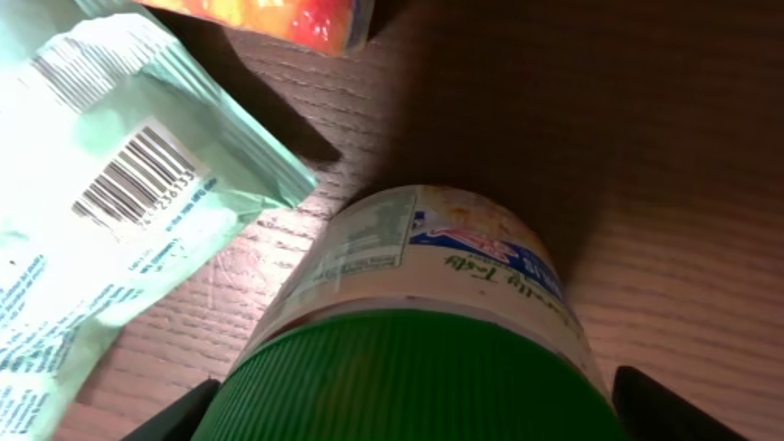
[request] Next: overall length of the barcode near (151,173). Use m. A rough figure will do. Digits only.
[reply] 0.02
